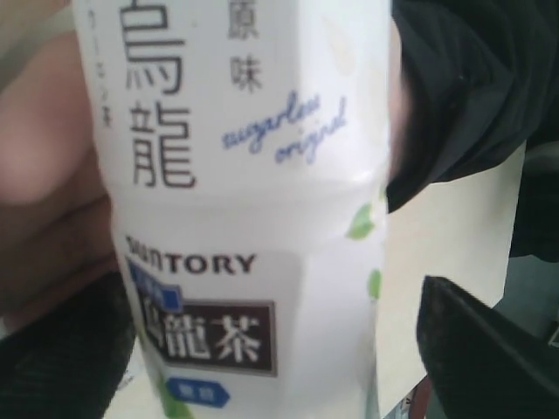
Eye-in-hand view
Query: pointing at the bottle: required horizontal and vertical move
Answer in a sentence.
Result: Depth aside, aligning with the bottle needs a move of 1.4 centimetres left and 3.7 centimetres up.
